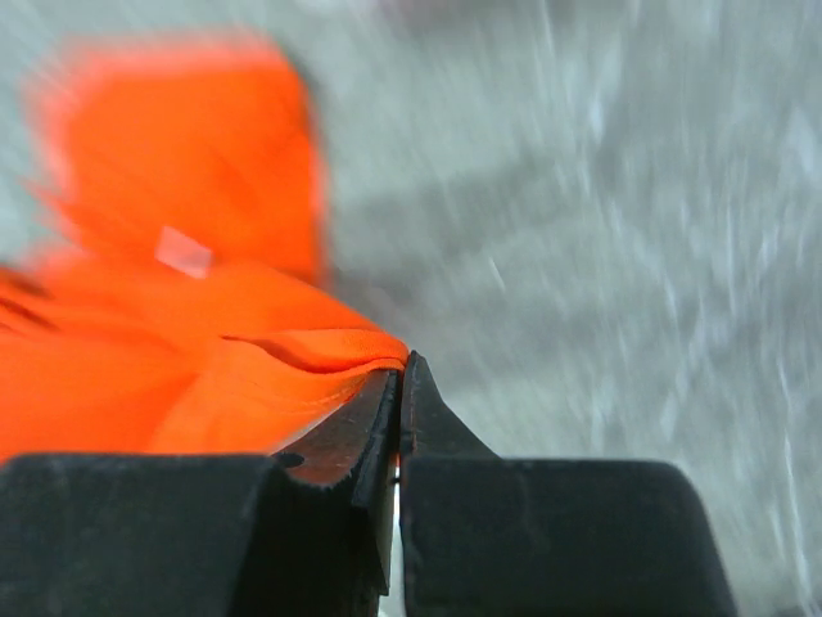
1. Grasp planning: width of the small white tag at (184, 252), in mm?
Approximately 27 mm.
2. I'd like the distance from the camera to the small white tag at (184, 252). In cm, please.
I'd estimate 39.4 cm.
